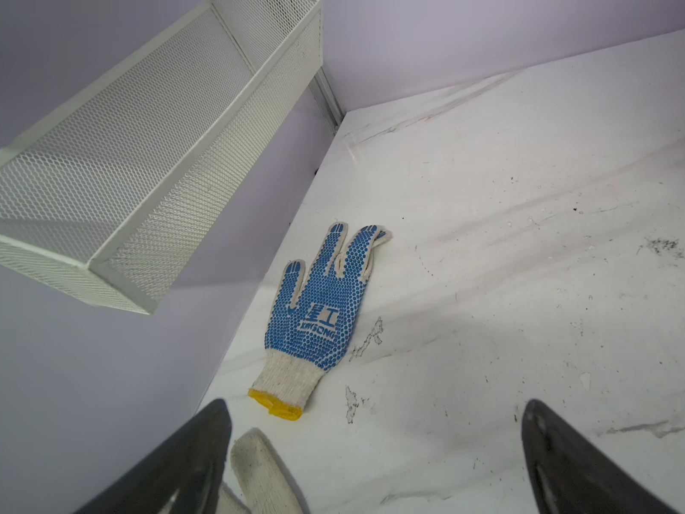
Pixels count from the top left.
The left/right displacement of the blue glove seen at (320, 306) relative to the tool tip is 6cm left.
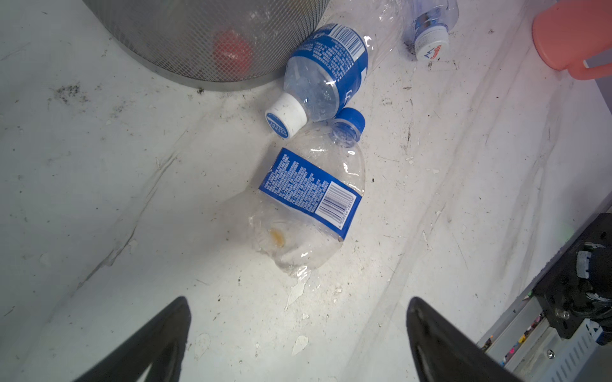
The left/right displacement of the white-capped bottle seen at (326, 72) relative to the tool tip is 2cm right.
